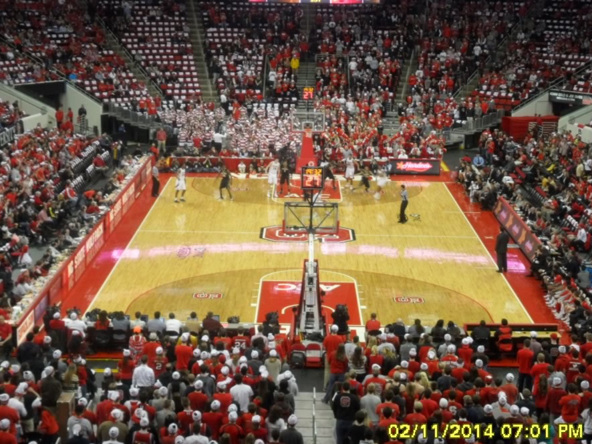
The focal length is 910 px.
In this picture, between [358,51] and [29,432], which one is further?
[358,51]

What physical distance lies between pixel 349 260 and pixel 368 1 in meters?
21.0

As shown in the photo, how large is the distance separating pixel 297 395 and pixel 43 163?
56.7ft

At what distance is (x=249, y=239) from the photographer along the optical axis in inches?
1146

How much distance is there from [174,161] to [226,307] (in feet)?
53.2

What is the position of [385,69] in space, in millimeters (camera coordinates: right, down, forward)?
(4591, -7878, 47048)

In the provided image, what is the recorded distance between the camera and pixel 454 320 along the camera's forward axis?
886 inches

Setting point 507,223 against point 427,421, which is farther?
point 507,223

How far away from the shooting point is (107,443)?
38.2 feet

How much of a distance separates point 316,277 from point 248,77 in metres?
27.5

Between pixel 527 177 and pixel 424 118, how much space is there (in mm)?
9253

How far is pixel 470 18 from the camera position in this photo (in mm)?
50463

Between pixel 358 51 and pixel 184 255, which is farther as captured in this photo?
pixel 358 51

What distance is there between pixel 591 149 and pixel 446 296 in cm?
1288

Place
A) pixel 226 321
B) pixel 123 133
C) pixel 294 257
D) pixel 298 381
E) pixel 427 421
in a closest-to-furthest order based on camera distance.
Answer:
pixel 427 421 < pixel 298 381 < pixel 226 321 < pixel 294 257 < pixel 123 133

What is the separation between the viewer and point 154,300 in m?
23.5

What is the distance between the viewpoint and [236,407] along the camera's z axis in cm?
1318

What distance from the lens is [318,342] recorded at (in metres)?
19.0

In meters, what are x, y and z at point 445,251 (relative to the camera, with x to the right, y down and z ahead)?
(4.62, 0.91, 28.29)

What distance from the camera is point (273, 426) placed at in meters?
12.8

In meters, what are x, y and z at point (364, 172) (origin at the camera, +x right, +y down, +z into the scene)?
(2.72, -1.96, 36.25)

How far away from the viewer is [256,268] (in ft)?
86.1

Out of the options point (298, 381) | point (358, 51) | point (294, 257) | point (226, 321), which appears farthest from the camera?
point (358, 51)
